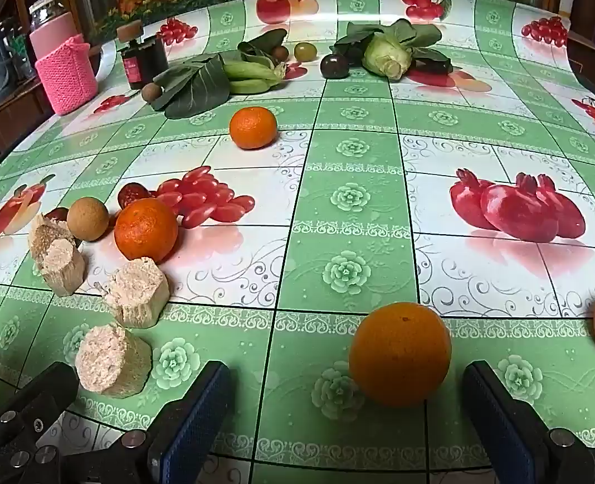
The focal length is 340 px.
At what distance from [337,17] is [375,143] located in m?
0.323

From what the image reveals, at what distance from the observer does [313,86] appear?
29.4 centimetres

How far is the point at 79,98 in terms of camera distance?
38.9 centimetres

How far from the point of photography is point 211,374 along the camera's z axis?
0.101 m

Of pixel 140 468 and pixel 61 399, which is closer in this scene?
pixel 140 468

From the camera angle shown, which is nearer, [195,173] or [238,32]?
[195,173]

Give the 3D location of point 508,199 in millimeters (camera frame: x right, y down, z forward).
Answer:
(119, -27, 169)

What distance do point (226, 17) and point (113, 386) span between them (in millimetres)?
520

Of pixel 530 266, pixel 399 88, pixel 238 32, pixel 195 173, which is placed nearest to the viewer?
pixel 530 266

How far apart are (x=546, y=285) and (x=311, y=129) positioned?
0.177 m

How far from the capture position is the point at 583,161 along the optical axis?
194 millimetres

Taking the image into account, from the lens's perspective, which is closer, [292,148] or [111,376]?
[111,376]

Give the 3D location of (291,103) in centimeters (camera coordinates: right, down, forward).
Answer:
(-0.8, -11.5, 26.9)

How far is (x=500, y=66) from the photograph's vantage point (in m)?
0.340

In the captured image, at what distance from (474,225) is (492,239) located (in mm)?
12

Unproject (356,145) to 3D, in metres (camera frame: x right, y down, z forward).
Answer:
(0.037, -0.062, 0.213)

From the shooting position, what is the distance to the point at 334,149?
0.212m

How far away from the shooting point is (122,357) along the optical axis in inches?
4.27

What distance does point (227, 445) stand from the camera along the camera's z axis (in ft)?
0.331

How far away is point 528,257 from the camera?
0.456ft

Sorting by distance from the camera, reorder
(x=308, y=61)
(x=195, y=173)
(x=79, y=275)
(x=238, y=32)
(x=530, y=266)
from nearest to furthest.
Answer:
(x=530, y=266), (x=79, y=275), (x=195, y=173), (x=308, y=61), (x=238, y=32)

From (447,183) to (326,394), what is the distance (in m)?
0.135

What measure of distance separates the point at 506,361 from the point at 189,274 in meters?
0.142
